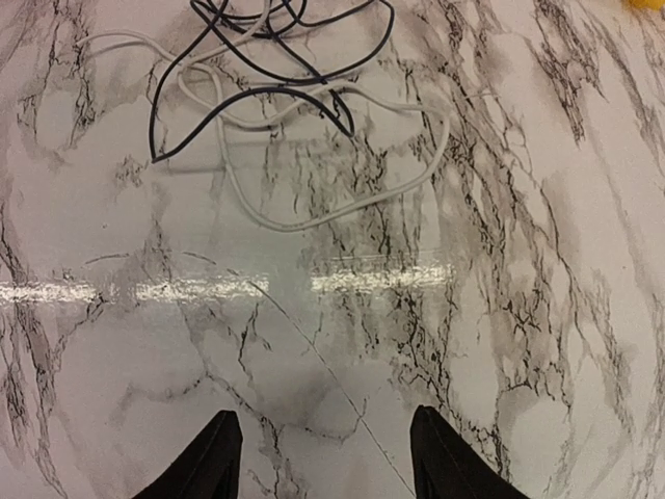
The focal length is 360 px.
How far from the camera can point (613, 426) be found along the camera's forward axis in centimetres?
15.3

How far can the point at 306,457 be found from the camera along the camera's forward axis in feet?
0.448

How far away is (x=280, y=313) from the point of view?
0.141 meters

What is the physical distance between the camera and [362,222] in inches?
5.84

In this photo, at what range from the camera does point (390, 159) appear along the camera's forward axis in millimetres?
152

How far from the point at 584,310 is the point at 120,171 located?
0.795 feet

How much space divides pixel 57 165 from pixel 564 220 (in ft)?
0.845

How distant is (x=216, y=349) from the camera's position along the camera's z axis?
0.451 ft

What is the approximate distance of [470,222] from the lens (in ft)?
0.503

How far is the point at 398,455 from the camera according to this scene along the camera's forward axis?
140 mm

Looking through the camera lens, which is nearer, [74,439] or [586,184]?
[74,439]

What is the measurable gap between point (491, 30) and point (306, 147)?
0.136 metres

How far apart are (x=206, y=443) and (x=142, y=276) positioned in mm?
87

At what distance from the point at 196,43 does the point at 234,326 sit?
0.441ft

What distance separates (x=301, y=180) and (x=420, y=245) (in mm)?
57

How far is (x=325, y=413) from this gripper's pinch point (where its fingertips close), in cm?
4.9

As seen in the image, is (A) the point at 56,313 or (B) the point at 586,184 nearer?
(A) the point at 56,313

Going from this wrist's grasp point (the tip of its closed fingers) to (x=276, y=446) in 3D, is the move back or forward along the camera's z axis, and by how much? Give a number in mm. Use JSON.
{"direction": "forward", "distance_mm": 42}

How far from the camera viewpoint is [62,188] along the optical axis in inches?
5.36

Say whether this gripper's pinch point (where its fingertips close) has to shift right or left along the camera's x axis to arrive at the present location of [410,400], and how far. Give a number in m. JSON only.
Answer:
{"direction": "right", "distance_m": 0.037}

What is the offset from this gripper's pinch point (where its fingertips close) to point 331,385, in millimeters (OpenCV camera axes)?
(2, 5, 47)

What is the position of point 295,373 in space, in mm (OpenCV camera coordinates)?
(-12, 52, 140)

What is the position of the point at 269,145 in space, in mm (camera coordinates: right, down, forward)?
(-23, -43, 147)

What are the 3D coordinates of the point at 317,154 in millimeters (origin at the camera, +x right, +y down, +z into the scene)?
(-3, -39, 149)

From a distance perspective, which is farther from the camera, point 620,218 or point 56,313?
point 620,218
